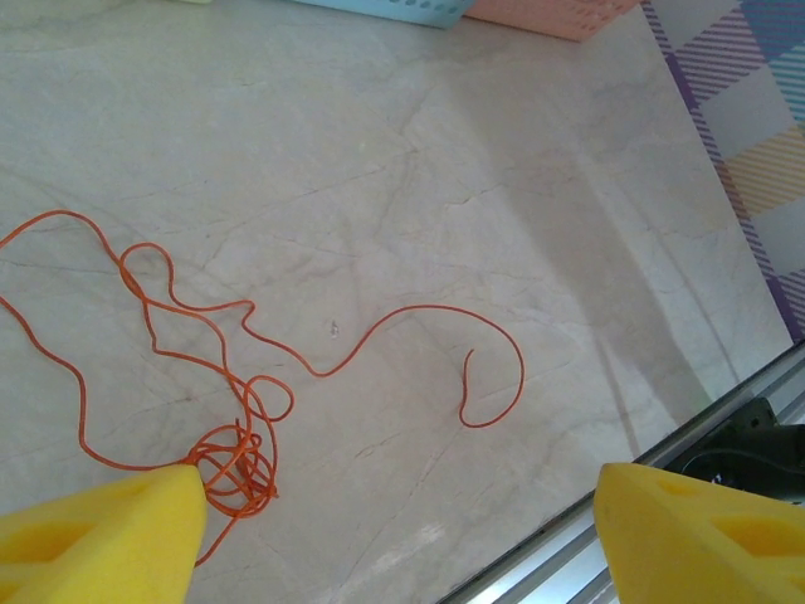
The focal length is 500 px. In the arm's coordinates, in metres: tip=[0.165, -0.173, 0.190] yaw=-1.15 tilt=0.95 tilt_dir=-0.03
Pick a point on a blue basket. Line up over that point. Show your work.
Blue basket: pixel (432, 18)
Spot straight below the gripper: (207, 493)
Offset right in the picture ≈ 0.128 m
Offset up in the picture ≈ 0.364 m
Picture right, in the arm's axes = (cos(yaw), sin(yaw)) = (cos(-1.15), sin(-1.15)) = (0.408, -0.913)
Picture up, in the arm's axes = (-sin(yaw), cos(yaw)) = (0.913, 0.408)
Move = offset right × picture right + offset up × picture up = 0.128 × (0.408, -0.913) + 0.364 × (0.913, 0.408) = (0.385, 0.032) m
Goal = tip + move = (0.165, -0.173) + (0.385, 0.032) = (0.550, -0.141) m
Distance to move = √(0.385² + 0.032²) = 0.386 m
Lined up to begin with (within 0.02 m)? 0.386 ≥ 0.02, so no
